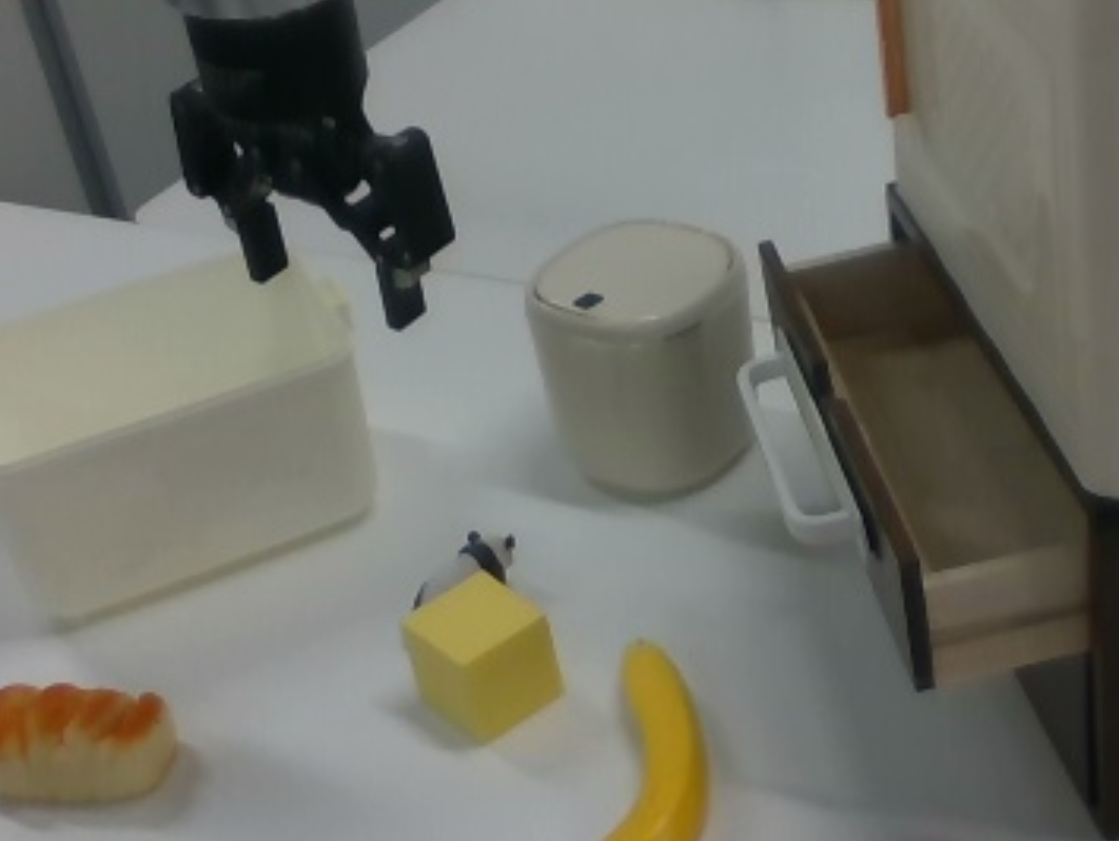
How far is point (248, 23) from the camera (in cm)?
84.8
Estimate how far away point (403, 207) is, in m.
0.866
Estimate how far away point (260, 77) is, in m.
0.840
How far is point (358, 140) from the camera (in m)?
0.872
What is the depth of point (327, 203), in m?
0.887
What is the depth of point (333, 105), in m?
0.860
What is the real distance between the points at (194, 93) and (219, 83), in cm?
7.5
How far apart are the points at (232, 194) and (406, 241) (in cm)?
11.3
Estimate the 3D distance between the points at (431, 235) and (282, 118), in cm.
8.6
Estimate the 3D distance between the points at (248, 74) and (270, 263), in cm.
15.0
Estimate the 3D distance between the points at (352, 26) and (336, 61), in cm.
2.0
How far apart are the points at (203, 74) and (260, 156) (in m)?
0.052
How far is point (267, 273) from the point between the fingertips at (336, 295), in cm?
4.4
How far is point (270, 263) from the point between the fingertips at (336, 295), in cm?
4.4
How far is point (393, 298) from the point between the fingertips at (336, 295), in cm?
5.3
